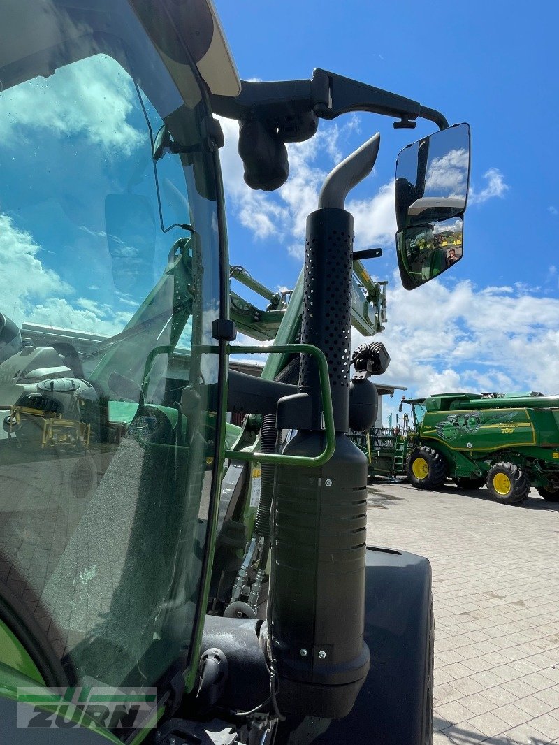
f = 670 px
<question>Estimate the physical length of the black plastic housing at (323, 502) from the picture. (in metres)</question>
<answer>1.23 meters</answer>
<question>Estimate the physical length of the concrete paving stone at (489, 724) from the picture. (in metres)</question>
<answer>0.19 meters</answer>
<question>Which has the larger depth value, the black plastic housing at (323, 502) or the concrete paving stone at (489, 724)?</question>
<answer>the concrete paving stone</answer>
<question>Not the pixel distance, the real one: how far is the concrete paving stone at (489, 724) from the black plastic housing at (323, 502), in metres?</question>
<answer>2.15 meters</answer>
